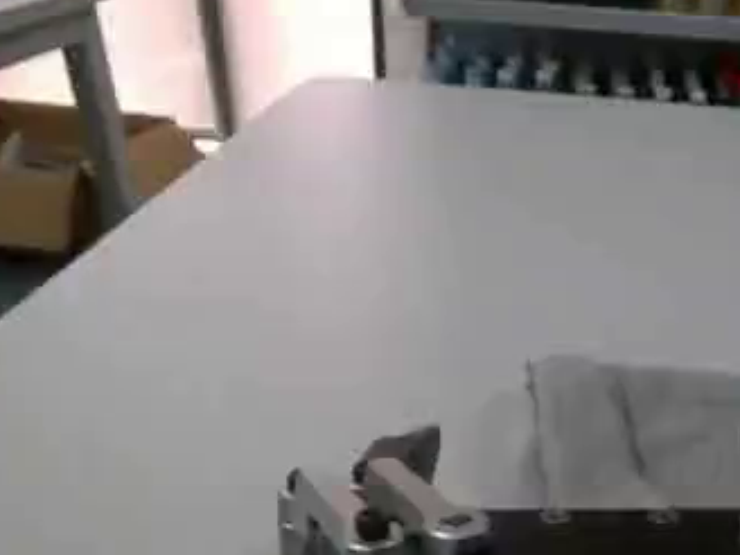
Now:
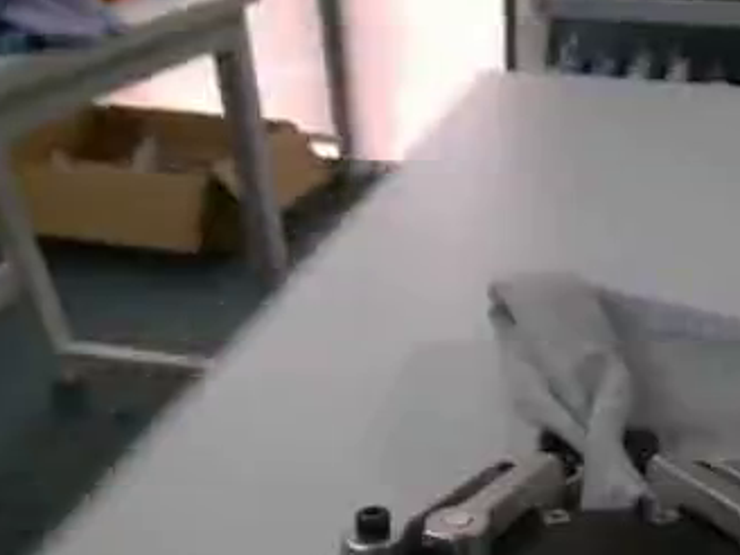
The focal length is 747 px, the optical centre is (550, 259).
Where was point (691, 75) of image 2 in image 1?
[561, 75]
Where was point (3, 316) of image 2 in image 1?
out of view
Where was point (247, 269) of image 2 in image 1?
hidden
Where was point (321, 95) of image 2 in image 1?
[202, 86]
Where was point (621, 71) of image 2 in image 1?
[494, 71]
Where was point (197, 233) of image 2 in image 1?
[65, 231]
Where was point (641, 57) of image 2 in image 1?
[514, 57]
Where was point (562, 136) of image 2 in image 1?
[369, 141]
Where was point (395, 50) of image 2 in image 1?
[277, 45]
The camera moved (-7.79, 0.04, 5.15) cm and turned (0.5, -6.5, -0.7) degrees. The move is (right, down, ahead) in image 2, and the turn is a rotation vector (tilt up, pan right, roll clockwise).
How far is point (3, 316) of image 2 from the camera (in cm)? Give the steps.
Same point in image 1: out of view, so can't triangulate
Depth ≈ 169.0 cm
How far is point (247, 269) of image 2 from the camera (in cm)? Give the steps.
Same point in image 1: hidden, so can't triangulate
Depth ≈ 187.1 cm
